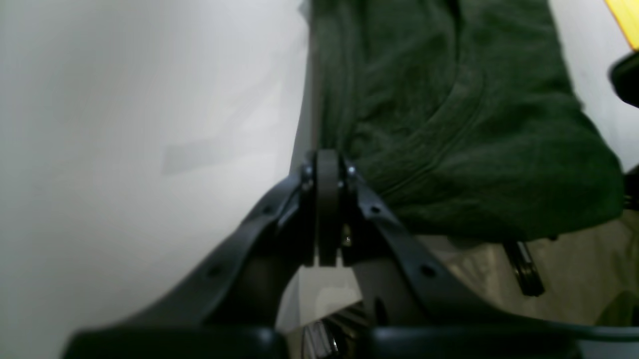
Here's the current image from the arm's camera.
Query: Tell me the distance from the viewpoint to point column 258, row 149. Round it.
Result: 0.15 m
Query: What distance separates point column 213, row 70 from point column 230, row 278? Round it.
Result: 0.13 m
Query: Any idea how far point column 381, row 25 is from point column 75, row 123? Round it.
Result: 0.19 m
Query: is point column 230, row 278 behind point column 381, row 25 depth-wise
Result: no
Query: Compute the depth of point column 154, row 141 in camera coordinates. Round it.
Result: 0.13 m
Query: Which has more distance from the camera: point column 433, row 170 or point column 75, row 123?
Result: point column 433, row 170
Query: What depth would a depth sensor at the camera report for point column 213, row 70? Round it.
Result: 0.15 m
Query: What's the as-the-crow-flies distance from point column 433, row 170 to point column 258, row 149? Round it.
Result: 0.10 m
